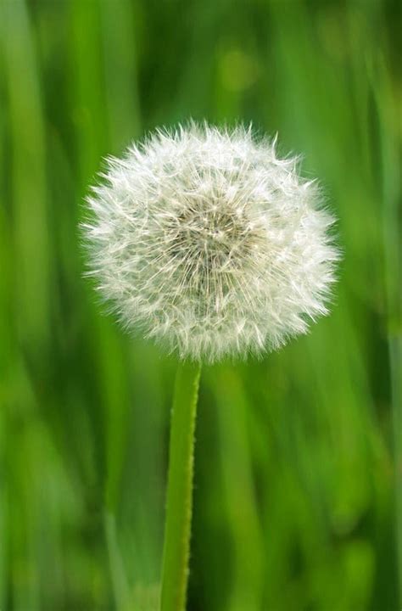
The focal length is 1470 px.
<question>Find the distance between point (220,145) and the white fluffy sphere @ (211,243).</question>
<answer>The 3D distance between point (220,145) and the white fluffy sphere @ (211,243) comes to 1.0 inches.</answer>
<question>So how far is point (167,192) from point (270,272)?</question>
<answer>Point (270,272) lies at a distance from point (167,192) of about 0.9 inches.</answer>
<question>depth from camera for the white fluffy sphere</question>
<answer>The depth of the white fluffy sphere is 10.2 inches.</answer>
